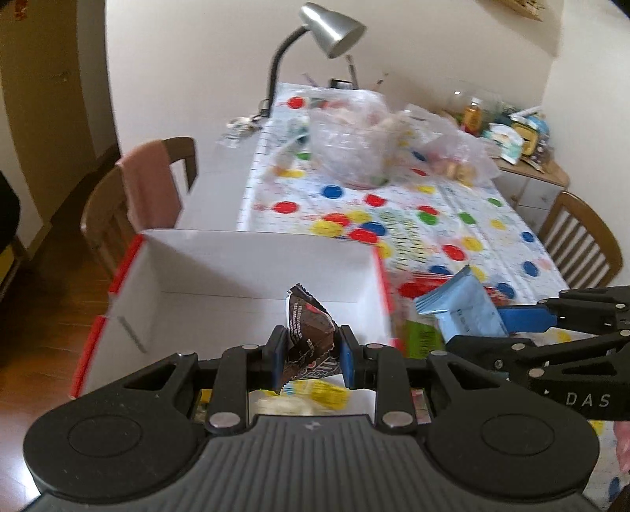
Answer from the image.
Distance of pixel (340, 134) from the lens? Use centimetres. Just the number. 52.3
From where this photo was taken, how far away is pixel (245, 34)? Use centimetres. Just the number. 70.8
the depth at pixel (339, 311)? Use centimetres. Just the number. 37.1
Is pixel (180, 313) more distant from the camera than 53 centimeters? True or false? false
I want the one farther from the camera, pixel (390, 79) or pixel (84, 120). pixel (84, 120)
How far is pixel (160, 43) from me, looking through this camera? Use centimetres. Just the number. 67.2
Estimate the distance that separates pixel (180, 313) and pixel (160, 43). Use centimetres. Just the number. 91.1
